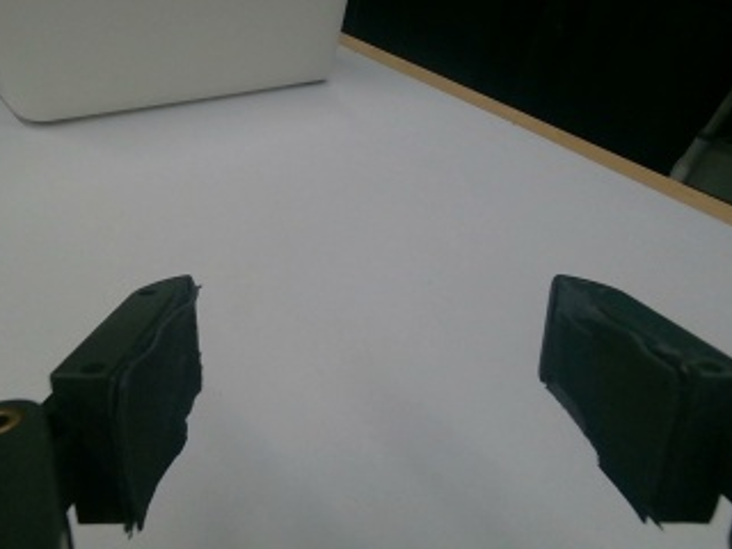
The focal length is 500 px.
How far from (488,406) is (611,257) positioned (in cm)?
16.0

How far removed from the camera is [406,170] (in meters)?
0.351

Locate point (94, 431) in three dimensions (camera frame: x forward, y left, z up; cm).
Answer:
(6.3, 3.6, -2.1)

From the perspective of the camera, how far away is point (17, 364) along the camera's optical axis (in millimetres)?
175

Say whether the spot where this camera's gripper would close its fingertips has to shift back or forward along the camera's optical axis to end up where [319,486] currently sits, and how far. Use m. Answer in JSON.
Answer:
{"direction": "forward", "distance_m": 0.052}

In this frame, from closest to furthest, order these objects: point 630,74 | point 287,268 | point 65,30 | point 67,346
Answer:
point 67,346 → point 287,268 → point 65,30 → point 630,74

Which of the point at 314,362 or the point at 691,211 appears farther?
the point at 691,211

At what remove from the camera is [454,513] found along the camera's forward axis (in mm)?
168

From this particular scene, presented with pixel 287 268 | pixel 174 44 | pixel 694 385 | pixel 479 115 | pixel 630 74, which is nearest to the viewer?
pixel 694 385

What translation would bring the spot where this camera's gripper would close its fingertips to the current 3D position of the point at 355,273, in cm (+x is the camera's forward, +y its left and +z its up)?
(14.1, 0.5, 0.7)

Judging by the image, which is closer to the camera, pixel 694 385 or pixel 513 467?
pixel 694 385

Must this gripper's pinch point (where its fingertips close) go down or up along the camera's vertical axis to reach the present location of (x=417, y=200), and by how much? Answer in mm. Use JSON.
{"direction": "up", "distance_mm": 54}

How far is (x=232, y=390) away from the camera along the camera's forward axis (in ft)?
0.612

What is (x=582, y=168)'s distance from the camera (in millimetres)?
412

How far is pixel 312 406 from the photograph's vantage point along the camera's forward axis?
0.619 ft

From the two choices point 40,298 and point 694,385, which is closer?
point 694,385

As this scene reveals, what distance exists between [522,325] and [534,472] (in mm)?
79

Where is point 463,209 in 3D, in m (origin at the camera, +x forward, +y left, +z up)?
(0.325, -0.062, 0.042)

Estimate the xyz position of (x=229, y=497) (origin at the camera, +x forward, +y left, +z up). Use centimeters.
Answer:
(15.6, 4.4, -7.2)

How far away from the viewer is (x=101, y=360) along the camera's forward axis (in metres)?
0.066

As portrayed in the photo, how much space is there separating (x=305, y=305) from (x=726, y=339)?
218 mm

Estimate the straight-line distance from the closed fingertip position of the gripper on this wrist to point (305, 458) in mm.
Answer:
85

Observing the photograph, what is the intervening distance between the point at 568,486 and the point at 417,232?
6.11 inches

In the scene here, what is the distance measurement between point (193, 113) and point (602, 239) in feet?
0.971

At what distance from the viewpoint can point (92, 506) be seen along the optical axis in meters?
0.065

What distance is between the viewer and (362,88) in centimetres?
46.4

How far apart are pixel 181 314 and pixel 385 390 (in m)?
0.130
